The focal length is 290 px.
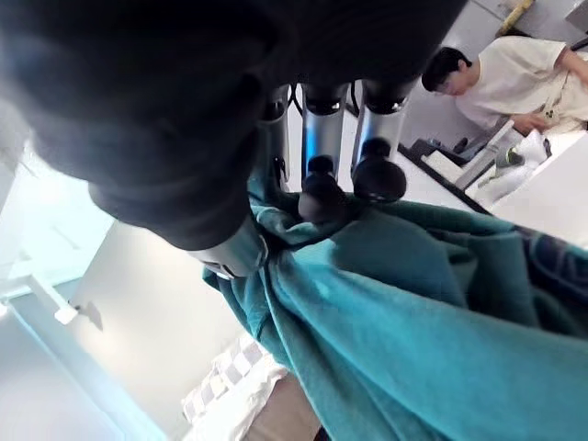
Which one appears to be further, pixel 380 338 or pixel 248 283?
pixel 248 283

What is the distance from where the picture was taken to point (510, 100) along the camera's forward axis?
1014 millimetres

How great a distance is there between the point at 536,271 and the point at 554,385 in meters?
0.037

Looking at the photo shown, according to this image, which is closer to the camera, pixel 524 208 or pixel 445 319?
pixel 445 319

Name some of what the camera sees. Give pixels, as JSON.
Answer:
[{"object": "person", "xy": [515, 77]}]

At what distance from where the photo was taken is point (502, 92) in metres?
1.020

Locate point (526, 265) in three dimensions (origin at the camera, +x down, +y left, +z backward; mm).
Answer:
(9, -74, -88)

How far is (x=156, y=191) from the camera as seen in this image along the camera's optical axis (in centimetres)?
6.0

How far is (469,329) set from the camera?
0.232 ft

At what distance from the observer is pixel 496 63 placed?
1005 millimetres

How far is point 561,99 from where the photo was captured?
93.0 centimetres

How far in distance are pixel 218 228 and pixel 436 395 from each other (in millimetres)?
70

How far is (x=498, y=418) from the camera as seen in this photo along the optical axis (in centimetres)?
6.8

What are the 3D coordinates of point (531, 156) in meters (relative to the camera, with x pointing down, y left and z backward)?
(-0.136, -0.425, -0.494)

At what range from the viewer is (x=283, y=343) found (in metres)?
0.101

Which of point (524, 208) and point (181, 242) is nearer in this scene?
point (181, 242)

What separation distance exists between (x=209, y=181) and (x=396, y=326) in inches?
2.40

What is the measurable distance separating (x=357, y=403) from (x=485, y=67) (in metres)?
1.341
